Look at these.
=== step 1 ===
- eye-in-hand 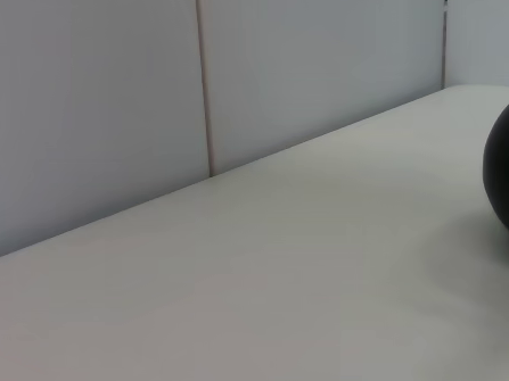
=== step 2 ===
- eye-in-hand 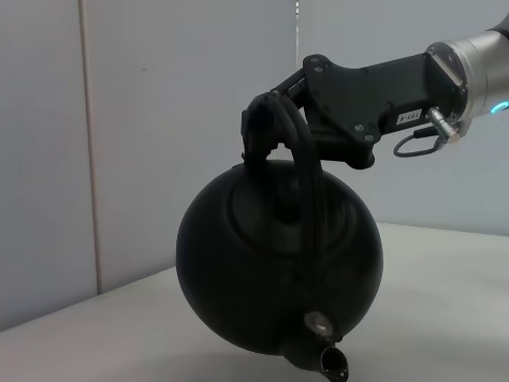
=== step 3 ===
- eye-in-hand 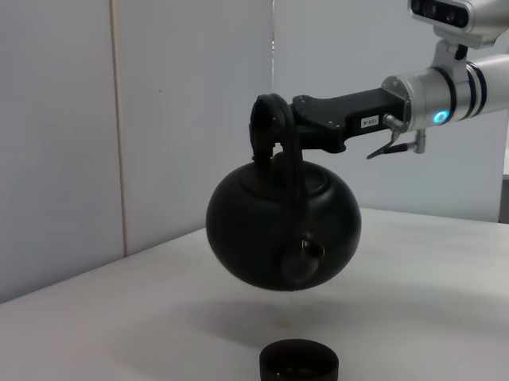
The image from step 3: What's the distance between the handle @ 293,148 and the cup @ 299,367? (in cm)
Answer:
15.3 cm.
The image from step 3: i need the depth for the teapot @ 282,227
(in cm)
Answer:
34.9 cm.
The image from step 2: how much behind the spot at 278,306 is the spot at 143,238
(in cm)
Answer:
32.1 cm.
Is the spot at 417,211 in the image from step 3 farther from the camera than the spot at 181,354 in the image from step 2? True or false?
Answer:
True.
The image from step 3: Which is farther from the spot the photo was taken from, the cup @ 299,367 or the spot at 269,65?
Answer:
The spot at 269,65.
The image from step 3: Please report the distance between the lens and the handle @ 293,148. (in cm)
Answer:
34.2 cm.
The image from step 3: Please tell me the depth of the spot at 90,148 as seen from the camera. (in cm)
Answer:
55.4 cm.
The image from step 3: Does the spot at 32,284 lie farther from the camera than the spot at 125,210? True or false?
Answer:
False.
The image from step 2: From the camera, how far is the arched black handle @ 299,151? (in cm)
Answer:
33.2 cm.
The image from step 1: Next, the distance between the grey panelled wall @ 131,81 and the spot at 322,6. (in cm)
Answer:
22.5 cm.
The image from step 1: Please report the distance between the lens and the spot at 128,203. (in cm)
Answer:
49.0 cm.
